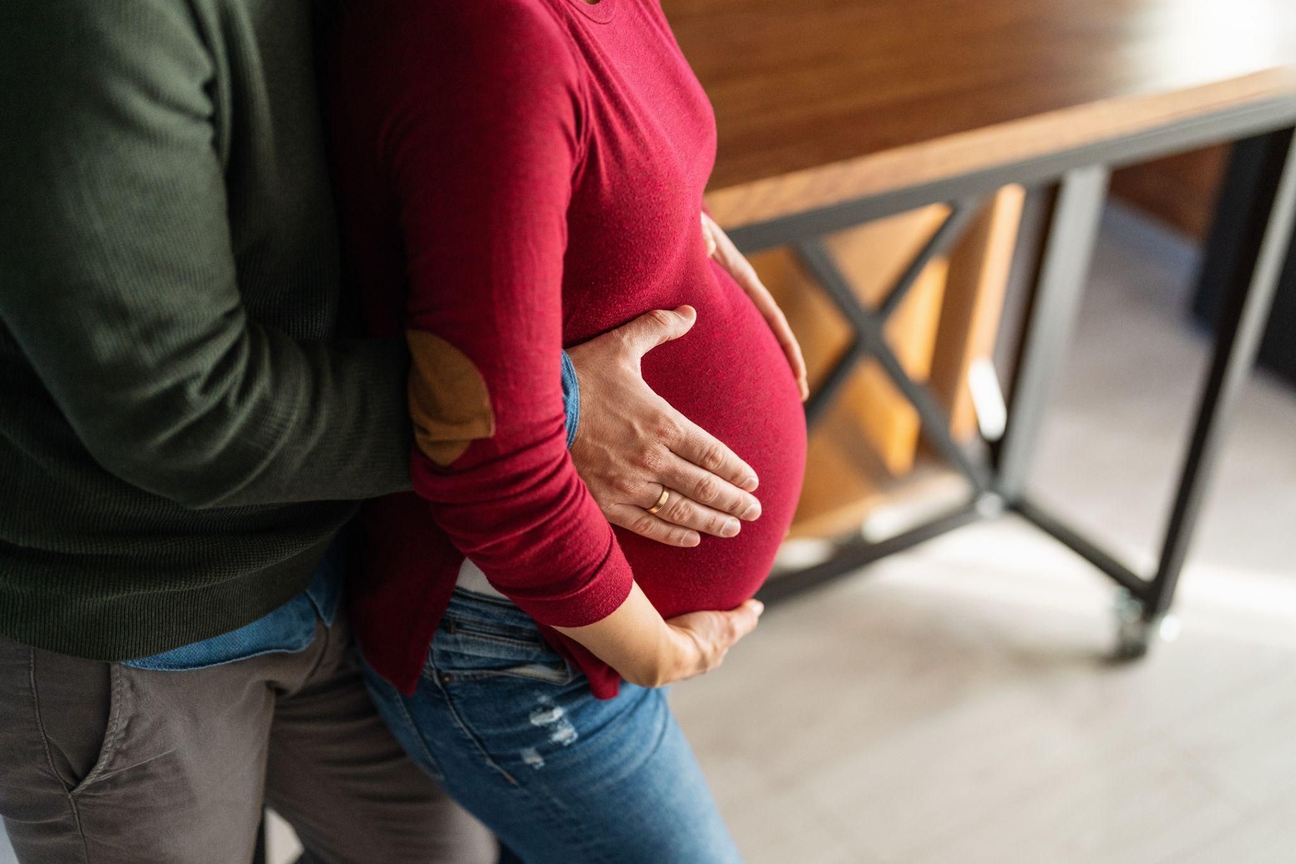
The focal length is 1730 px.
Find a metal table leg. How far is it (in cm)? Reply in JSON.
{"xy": [1051, 319], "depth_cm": 284.2}
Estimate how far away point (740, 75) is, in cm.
205.8
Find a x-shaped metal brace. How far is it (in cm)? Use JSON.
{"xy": [876, 338], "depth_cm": 266.6}
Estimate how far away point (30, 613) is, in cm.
133.9
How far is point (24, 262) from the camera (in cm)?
114.9
